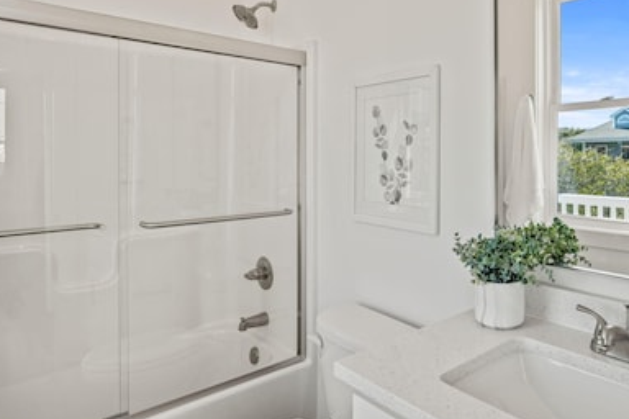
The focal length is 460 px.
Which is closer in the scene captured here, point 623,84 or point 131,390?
point 623,84

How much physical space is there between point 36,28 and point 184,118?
484mm

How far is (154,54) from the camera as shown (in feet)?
5.43

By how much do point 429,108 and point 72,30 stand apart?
3.68 ft

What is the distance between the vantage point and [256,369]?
197 cm

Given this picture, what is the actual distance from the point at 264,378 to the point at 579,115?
146 centimetres

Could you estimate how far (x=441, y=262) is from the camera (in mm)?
1412

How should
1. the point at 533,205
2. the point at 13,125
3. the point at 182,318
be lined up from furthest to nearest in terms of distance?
the point at 182,318
the point at 13,125
the point at 533,205

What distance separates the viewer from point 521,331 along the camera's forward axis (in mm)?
1070

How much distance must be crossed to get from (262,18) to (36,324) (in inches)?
61.7

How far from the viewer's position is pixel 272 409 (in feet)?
6.22

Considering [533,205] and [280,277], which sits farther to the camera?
[280,277]

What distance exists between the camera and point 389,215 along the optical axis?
1.58 meters

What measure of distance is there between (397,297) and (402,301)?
1.0 inches

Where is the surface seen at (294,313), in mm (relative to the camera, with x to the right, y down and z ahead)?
(-69, 428, 2056)

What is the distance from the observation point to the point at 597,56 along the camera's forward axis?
961 mm

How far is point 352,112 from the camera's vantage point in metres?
1.70

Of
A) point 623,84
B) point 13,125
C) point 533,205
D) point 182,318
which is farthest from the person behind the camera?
point 182,318

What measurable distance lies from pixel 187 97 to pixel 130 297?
28.1 inches

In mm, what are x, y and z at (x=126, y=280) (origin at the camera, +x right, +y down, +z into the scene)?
(-615, 229, 1748)

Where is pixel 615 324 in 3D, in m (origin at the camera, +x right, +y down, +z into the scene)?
(0.67, 0.26, 0.96)

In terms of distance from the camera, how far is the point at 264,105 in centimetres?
189

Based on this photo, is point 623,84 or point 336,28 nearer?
point 623,84
